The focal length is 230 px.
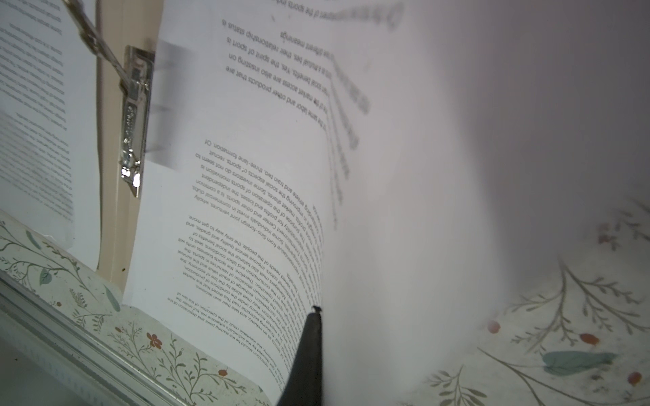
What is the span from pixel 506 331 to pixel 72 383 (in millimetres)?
494

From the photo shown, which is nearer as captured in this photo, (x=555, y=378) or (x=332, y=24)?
(x=332, y=24)

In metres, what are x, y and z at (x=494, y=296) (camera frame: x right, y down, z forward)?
(0.098, 0.053, 0.130)

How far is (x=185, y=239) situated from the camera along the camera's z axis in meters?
0.18

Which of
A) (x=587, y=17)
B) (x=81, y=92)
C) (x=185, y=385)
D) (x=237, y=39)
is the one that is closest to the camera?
(x=587, y=17)

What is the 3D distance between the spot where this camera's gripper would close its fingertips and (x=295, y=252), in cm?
6.6

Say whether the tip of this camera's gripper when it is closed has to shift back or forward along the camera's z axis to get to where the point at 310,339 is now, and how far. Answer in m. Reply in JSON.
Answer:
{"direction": "back", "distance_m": 0.018}

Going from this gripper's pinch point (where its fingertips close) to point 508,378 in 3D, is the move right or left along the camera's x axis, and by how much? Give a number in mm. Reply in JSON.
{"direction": "right", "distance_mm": 115}

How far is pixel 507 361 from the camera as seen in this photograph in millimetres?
137

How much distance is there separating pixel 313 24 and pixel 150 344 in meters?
0.30

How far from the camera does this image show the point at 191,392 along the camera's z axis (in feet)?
0.78

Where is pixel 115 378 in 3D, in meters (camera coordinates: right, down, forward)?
(-0.251, 0.204, 0.274)

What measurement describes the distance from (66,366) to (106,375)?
6.3 cm

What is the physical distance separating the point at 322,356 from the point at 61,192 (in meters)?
0.27

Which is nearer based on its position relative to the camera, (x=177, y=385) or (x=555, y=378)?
(x=555, y=378)

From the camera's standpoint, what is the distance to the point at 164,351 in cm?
23.0

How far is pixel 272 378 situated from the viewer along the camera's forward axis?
19.7cm

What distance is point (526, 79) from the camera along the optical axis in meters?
0.10

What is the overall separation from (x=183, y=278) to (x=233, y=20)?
18.1 cm

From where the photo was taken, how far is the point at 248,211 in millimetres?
155

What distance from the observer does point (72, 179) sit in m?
0.19

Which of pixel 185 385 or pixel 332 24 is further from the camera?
pixel 185 385

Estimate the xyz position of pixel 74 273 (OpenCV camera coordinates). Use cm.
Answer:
(-25.7, 7.4, 23.4)

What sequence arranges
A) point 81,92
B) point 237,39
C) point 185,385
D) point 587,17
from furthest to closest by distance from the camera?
point 185,385 → point 81,92 → point 237,39 → point 587,17

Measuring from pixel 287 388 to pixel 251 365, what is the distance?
0.577 feet

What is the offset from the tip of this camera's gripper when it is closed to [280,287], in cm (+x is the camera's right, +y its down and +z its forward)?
(-3.0, 1.1, 7.2)

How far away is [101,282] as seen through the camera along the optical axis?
22.6cm
